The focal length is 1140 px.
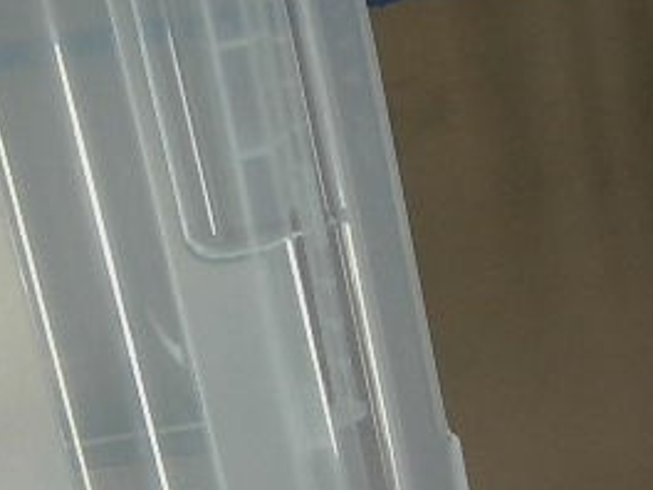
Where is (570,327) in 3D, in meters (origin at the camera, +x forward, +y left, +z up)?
(0.485, -0.102, -0.034)

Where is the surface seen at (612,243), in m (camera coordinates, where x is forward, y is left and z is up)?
(0.475, -0.118, 0.001)

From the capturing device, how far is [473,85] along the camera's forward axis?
456 mm

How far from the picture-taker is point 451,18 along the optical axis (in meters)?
0.449

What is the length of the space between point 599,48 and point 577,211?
6.8 centimetres

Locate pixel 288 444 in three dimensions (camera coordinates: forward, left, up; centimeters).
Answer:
(39.5, 1.3, -6.7)

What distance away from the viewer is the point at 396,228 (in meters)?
0.304

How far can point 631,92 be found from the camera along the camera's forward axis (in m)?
0.458

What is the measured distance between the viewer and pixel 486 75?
0.455m

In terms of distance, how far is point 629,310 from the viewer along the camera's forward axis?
1.586 ft

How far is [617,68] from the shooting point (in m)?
0.455

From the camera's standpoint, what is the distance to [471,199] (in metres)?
0.469

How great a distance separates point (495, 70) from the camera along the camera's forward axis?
45.5 centimetres
